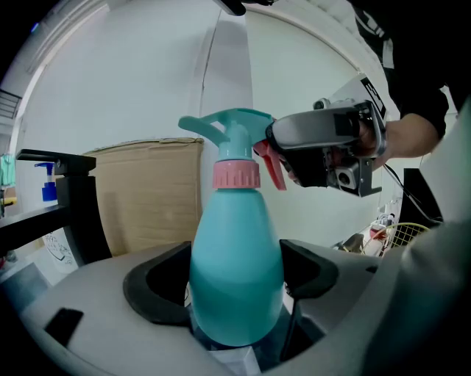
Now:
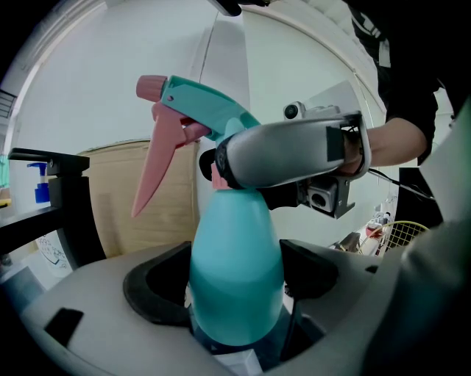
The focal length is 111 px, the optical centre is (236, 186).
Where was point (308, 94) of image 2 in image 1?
[311, 94]
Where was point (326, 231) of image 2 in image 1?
[328, 232]
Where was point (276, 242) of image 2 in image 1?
on the gripper
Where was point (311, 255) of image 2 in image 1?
on the gripper
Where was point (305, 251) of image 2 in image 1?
on the gripper
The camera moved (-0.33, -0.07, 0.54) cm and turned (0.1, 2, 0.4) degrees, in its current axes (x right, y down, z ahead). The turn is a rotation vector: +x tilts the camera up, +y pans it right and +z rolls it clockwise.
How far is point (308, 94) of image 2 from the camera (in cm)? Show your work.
Same point in image 1: (311, 94)
Lens distortion: too large to triangulate
Estimated depth ~ 42.2 cm
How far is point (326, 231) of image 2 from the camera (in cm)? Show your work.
Same point in image 1: (328, 232)
Lens distortion: too large to triangulate
Estimated depth ~ 36.8 cm
